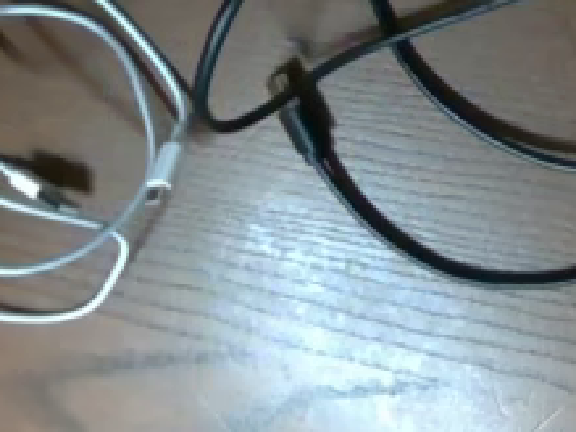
Query: Seen from the camera, which is farther off, the spot at pixel [69, 201] or the spot at pixel [406, 111]?
Result: the spot at pixel [69, 201]
Query: How long would a straight line from the spot at pixel [574, 293] to the spot at pixel [411, 17] be in cm?
Result: 12.2 centimeters
Query: What's the spatial distance between the spot at pixel [322, 222] and the spot at pixel [406, 111] in cm?
Result: 5.6 centimeters
